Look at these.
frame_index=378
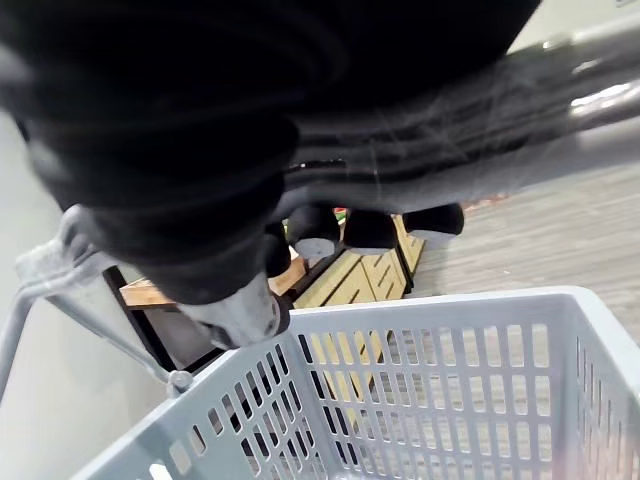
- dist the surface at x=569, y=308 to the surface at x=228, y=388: 24 cm
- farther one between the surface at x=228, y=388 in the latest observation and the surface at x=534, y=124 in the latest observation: the surface at x=228, y=388 in the latest observation
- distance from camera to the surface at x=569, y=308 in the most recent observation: 19 cm
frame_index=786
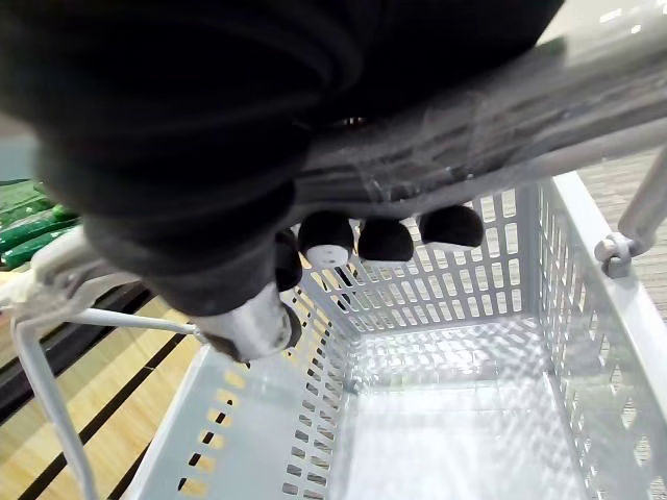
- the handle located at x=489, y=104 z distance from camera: 6 cm
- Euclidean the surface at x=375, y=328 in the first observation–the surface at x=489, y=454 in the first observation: 14 cm
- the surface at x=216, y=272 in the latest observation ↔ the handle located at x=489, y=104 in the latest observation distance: 6 cm
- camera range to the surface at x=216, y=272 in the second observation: 7 cm
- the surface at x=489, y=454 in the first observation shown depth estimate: 25 cm
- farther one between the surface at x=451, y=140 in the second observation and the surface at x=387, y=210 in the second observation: the surface at x=387, y=210 in the second observation
